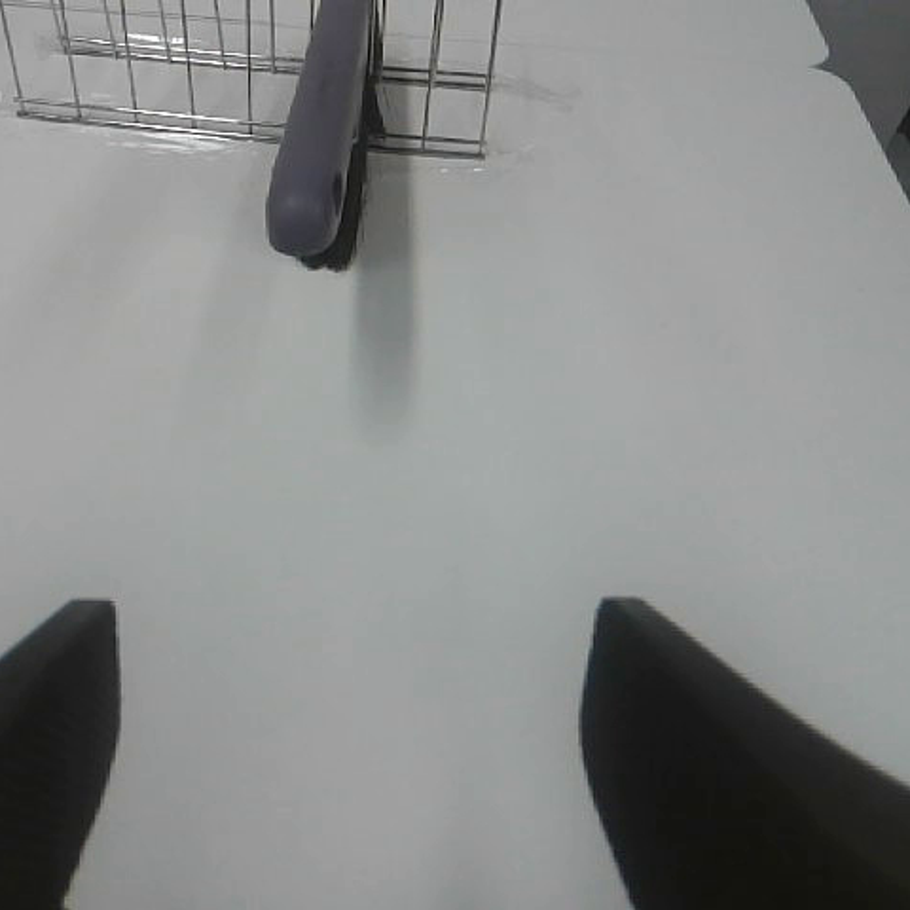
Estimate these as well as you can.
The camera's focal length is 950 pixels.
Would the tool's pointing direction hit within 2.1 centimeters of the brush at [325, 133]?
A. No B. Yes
A. No
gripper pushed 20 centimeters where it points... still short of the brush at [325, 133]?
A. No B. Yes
B. Yes
